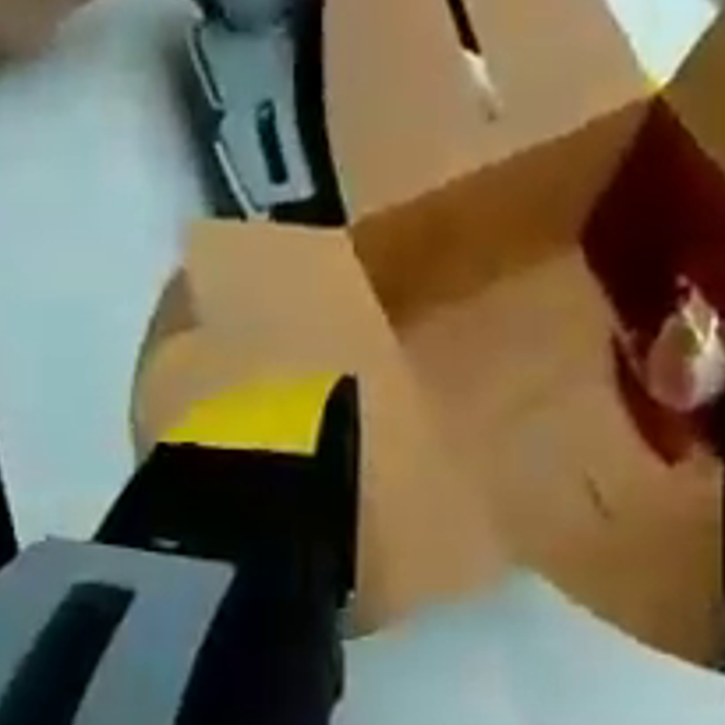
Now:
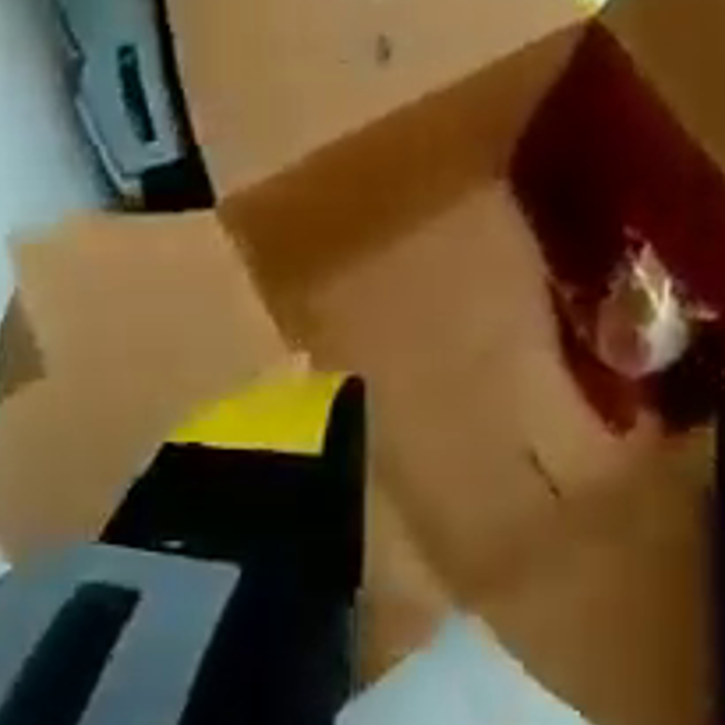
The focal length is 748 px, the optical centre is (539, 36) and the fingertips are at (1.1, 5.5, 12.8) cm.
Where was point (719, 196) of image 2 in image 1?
out of view
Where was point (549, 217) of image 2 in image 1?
[616, 274]
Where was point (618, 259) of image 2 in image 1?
[671, 306]
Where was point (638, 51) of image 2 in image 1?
[693, 124]
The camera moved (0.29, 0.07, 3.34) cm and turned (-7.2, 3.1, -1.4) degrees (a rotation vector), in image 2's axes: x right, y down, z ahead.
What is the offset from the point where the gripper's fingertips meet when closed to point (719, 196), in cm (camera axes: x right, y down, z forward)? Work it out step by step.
Match in image 1: out of view, so can't triangulate
Estimated depth ≈ 15.4 cm
Right of the camera = (x - centre x) · depth / focal length = (719 - 539) · 15.4 / 748 = 3.7 cm
Down from the camera = (y - centre y) · depth / focal length = (196 - 36) · 15.4 / 748 = 3.3 cm
From the fingertips = (right, down, depth) - fingertips = (3.7, 3.3, 15.4) - (1.1, 5.5, 12.8) = (2.6, -2.2, 2.6) cm
Between the fingers? no
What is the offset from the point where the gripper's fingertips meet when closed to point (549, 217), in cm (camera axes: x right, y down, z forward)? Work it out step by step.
Match in image 1: (616, 274)
Lens distortion: too large to triangulate
Estimated depth ≈ 19.7 cm
Right of the camera = (x - centre x) · depth / focal length = (549 - 539) · 19.7 / 748 = 0.3 cm
Down from the camera = (y - centre y) · depth / focal length = (217 - 36) · 19.7 / 748 = 4.8 cm
From the fingertips = (right, down, depth) - fingertips = (0.3, 4.8, 19.7) - (1.1, 5.5, 12.8) = (-0.8, -0.7, 6.9) cm
Between the fingers? no
